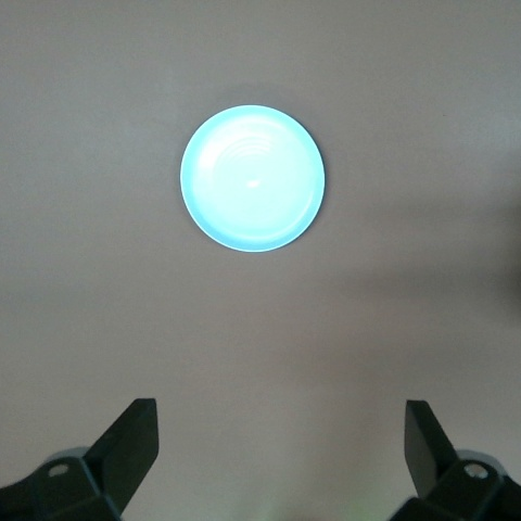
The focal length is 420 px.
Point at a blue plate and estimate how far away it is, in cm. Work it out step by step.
Location: (252, 165)
Edge pixels: (252, 105), (252, 251)
Span in pixels = 251 - 105 = 146 px
Actual span ≈ 18.5 cm
Distance = focal length · actual span / span in pixels = 420 · 18.5 / 146 = 53.2 cm
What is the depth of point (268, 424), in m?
0.637
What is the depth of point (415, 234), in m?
0.570
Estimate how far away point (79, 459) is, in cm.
10.9
